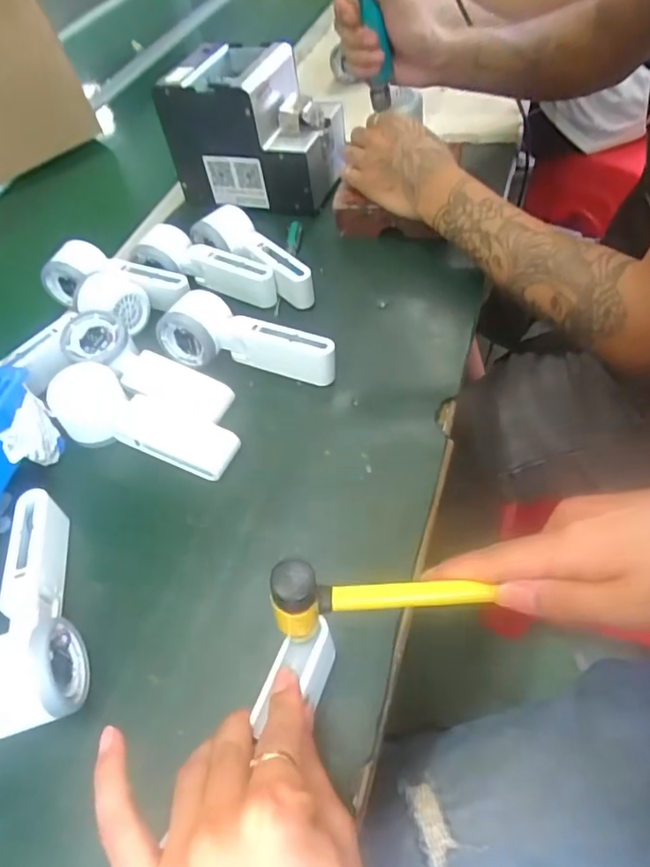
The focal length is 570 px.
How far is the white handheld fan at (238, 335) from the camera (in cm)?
52.6
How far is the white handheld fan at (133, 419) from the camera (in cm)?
47.6
